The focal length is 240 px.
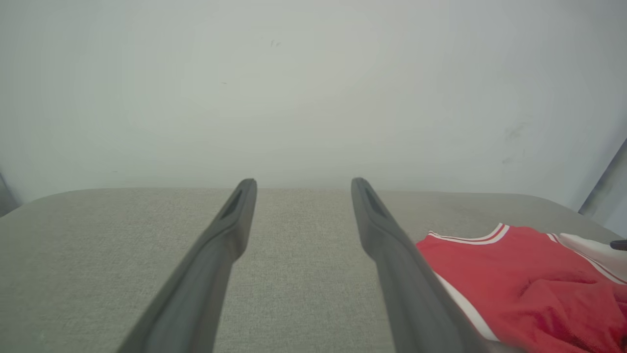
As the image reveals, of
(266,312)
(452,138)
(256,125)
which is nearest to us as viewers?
(266,312)

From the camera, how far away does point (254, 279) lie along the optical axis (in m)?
0.253

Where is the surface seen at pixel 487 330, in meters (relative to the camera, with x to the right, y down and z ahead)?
(0.157, 0.144, 0.205)

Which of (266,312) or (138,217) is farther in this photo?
(138,217)

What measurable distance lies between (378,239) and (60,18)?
69.3 centimetres

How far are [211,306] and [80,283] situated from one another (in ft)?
0.899

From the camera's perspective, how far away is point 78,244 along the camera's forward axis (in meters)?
0.271

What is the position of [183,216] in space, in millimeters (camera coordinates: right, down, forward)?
(-184, 68, 342)

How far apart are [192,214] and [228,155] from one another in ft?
0.883

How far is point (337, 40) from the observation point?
528 mm

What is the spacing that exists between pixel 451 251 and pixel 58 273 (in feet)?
1.497

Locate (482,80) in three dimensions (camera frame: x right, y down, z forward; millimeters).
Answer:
(453, -236, 622)

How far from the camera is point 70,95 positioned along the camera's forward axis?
19.13 inches

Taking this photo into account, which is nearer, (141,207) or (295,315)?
(295,315)

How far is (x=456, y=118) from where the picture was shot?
0.656 metres

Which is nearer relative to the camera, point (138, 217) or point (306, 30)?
point (138, 217)

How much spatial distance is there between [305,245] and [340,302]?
86mm

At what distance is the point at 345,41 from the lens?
20.91 inches

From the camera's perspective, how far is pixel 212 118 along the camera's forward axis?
555 millimetres

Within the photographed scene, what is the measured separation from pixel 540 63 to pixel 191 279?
93.1 cm

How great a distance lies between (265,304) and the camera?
22.8 centimetres

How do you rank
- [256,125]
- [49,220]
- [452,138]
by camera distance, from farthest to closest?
[452,138] → [256,125] → [49,220]

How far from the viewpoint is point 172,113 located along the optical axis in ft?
1.757
